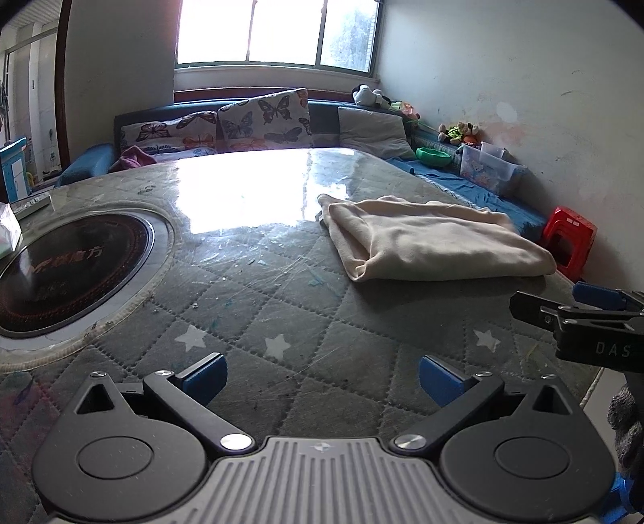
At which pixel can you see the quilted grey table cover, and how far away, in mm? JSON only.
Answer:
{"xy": [250, 290], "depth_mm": 237}

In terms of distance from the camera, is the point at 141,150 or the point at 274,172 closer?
the point at 274,172

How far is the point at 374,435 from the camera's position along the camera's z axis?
0.151 m

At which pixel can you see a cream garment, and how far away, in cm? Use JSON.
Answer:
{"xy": [427, 242], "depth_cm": 28.1}

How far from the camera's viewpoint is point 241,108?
1.602 metres

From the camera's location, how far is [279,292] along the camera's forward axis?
24.0 centimetres

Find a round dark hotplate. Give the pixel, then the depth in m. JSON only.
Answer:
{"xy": [69, 274], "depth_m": 0.231}

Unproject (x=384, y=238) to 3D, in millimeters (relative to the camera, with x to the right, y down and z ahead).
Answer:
(53, -41, 265)

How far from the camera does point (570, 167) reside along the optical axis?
4.445ft

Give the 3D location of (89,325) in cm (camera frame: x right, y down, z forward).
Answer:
(-19.0, 3.2, 18.5)

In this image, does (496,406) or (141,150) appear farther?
(141,150)

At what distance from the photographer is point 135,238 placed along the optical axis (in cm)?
29.4

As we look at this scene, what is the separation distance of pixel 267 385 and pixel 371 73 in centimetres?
351.0

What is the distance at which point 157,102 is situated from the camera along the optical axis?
1472 mm

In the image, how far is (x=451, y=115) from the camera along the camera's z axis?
209.3 cm

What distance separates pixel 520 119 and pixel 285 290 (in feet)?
7.499

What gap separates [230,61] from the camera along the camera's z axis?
2045mm

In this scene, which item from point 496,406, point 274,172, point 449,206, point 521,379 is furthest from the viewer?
point 274,172

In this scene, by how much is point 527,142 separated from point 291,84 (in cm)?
207.9

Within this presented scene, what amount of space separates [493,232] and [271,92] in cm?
240.0
